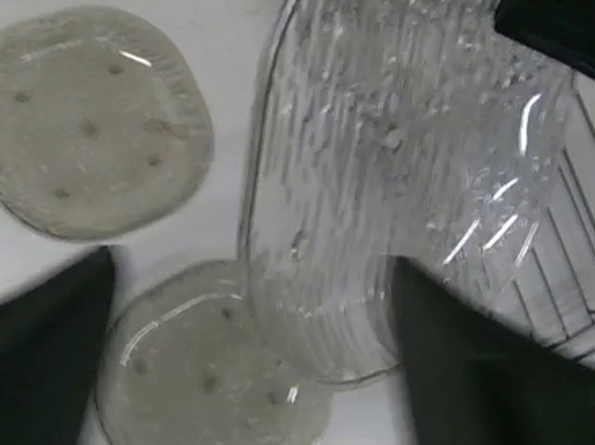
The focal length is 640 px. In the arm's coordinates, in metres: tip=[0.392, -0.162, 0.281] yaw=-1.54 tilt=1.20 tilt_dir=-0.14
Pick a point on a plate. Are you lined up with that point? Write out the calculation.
Plate: pixel (414, 123)
Spot straight below the gripper: (93, 332)
Offset right in the picture ≈ 0.061 m
Offset up in the picture ≈ 0.051 m
Picture right, in the arm's axes = (cos(yaw), sin(yaw)) = (cos(-1.54), sin(-1.54)) = (0.031, -1.000)
Picture up, in the arm's axes = (-sin(yaw), cos(yaw)) = (1.000, 0.031)
Move = offset right × picture right + offset up × picture up = 0.061 × (0.031, -1.000) + 0.051 × (1.000, 0.031) = (0.053, -0.059) m
Goal = tip + move = (0.392, -0.162) + (0.053, -0.059) = (0.445, -0.221) m
Distance to move = √(0.053² + (-0.059)²) = 0.079 m
Lined up (within 0.02 m)? 0.079 ≥ 0.02, so no
